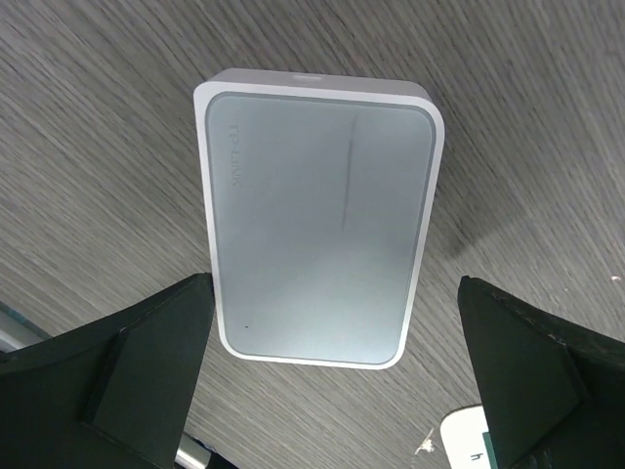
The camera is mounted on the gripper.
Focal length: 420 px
[request] How far does point <291, 290> lie from the point of view of this shot?
[reply] About 14.6 cm
[request] how far apart point <435, 398> and point <291, 290>
[reply] About 10.3 cm
[request] Relative to the camera, is point <122, 126> nearer than point <435, 398>?
[reply] Yes
[request] Point <34, 133> to point <122, 126>, how far?
[reply] About 3.2 cm
